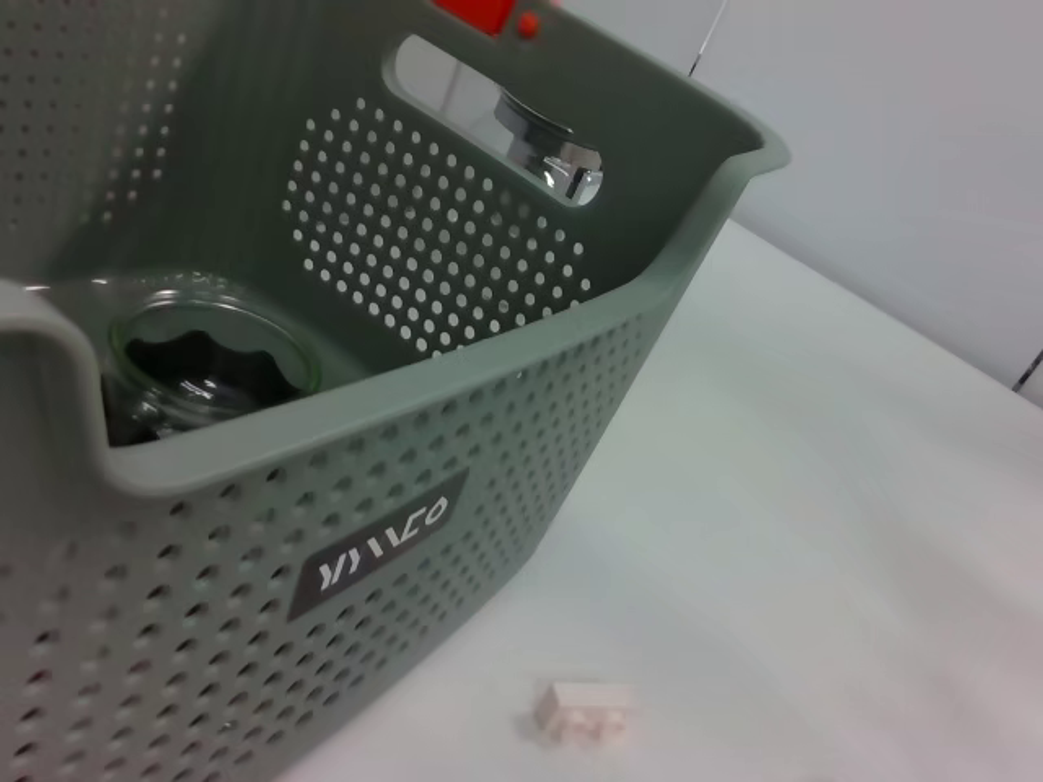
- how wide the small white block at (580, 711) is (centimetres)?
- The small white block at (580, 711) measures 2.1 centimetres across.
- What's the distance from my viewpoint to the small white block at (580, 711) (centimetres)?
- The camera sees the small white block at (580, 711) at a depth of 34.5 centimetres.
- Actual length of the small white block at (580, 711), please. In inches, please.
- From one end to the other, the small white block at (580, 711) is roughly 1.3 inches.
